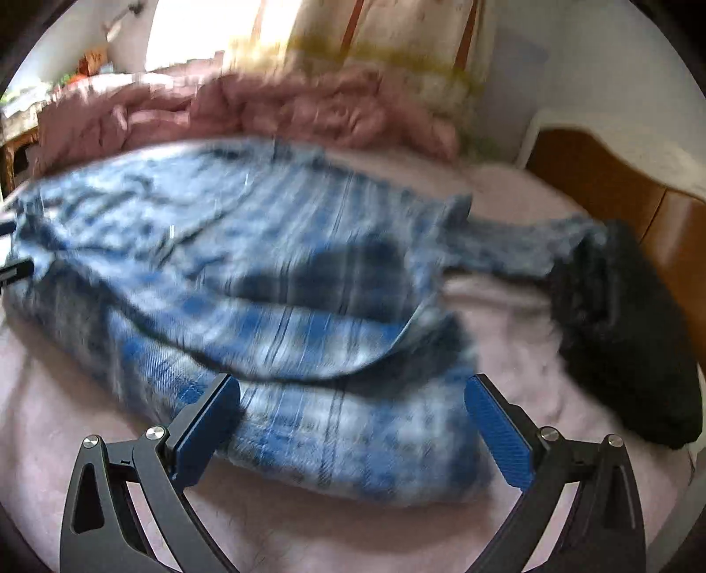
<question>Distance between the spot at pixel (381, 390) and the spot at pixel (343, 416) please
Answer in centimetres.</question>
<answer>~2.6cm</answer>
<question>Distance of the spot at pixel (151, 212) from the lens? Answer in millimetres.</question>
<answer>~275mm</answer>
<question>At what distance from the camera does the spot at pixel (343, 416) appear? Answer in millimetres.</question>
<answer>~113mm</answer>
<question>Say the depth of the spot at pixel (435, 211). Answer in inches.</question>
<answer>~16.5in</answer>
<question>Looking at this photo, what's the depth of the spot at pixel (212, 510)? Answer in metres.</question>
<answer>~0.088m</answer>
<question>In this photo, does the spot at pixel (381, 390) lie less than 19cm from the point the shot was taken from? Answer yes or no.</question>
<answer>yes</answer>
